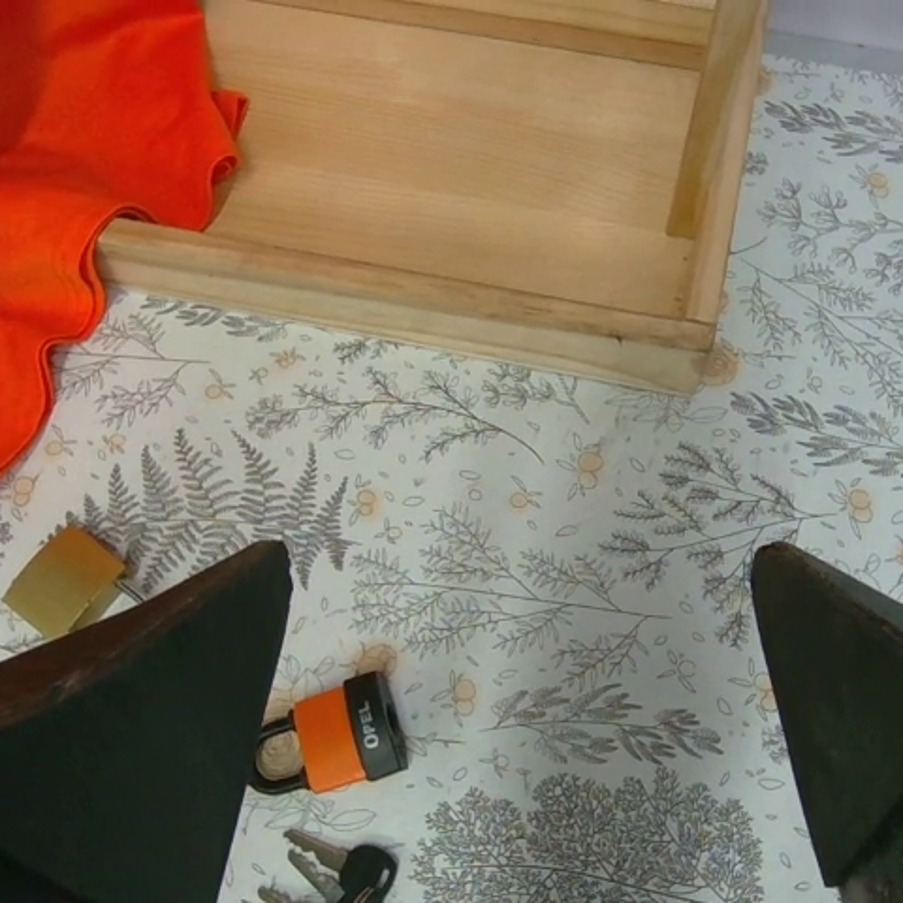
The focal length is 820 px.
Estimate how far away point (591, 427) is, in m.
0.43
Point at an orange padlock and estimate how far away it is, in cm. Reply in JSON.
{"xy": [343, 723], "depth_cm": 36.0}
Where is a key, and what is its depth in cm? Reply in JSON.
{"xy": [365, 864], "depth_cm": 35.6}
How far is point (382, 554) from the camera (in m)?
0.41
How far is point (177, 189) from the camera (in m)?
0.47
